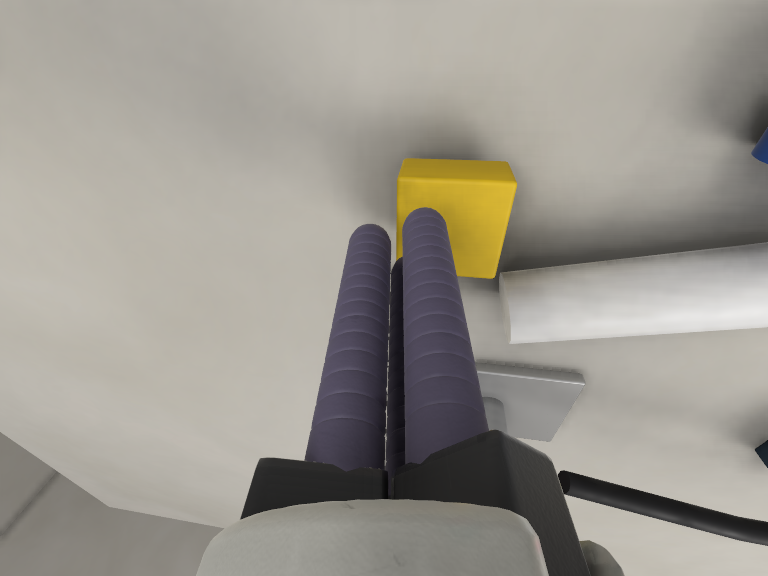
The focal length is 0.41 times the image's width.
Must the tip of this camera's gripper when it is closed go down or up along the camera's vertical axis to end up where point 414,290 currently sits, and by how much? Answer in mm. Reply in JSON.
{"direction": "down", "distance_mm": 21}

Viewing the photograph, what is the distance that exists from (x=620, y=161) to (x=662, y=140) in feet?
0.056

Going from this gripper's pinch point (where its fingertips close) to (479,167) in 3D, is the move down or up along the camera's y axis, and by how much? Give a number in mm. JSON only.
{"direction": "up", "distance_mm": 33}

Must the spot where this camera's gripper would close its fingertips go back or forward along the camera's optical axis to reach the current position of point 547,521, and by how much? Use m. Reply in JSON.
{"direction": "back", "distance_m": 0.094}

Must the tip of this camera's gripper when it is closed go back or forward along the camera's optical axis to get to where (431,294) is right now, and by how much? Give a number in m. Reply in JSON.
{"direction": "back", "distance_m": 0.052}

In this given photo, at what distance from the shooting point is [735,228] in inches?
6.72

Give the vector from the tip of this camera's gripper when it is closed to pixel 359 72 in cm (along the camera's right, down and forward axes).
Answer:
(-1.9, -7.9, 1.3)

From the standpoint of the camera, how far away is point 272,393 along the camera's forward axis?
339 mm

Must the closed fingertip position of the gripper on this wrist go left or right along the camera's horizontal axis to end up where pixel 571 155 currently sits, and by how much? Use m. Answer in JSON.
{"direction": "right", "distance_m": 0.084}

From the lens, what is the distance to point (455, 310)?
0.084m

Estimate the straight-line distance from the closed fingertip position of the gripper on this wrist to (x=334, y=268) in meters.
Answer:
0.096

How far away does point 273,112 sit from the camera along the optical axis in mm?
169

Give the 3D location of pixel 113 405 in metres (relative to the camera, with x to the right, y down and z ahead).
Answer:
(-0.339, 0.147, 0.414)

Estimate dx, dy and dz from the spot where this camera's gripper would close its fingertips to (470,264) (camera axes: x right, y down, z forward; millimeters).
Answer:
(35, 9, 22)

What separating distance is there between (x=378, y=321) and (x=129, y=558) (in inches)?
72.89

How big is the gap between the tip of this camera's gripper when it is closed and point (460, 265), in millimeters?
39

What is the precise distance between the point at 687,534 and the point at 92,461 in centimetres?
87.9

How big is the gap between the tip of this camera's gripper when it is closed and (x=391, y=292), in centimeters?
2.5

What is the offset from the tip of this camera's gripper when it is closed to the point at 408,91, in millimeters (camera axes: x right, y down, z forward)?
(4, -71, 15)

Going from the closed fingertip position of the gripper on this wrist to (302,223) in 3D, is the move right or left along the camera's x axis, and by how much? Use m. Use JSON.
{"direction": "left", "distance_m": 0.059}
